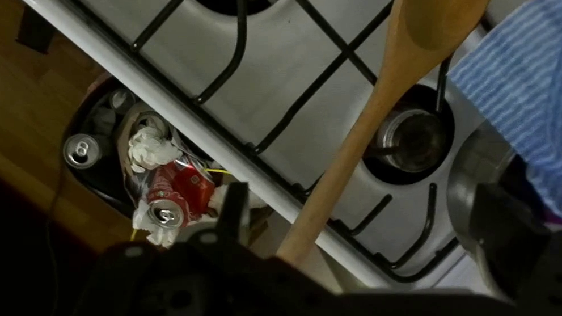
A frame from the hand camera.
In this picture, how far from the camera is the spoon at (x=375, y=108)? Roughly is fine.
approx. 32cm
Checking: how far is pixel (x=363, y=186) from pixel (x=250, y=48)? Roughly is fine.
approx. 17cm
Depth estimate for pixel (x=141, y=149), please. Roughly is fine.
approx. 60cm
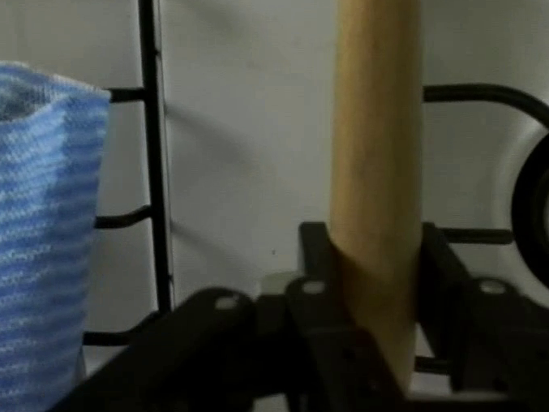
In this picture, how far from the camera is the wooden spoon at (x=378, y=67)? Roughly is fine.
approx. 15cm
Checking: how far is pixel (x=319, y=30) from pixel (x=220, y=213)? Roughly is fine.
approx. 10cm
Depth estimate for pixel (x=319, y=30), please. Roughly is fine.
approx. 27cm
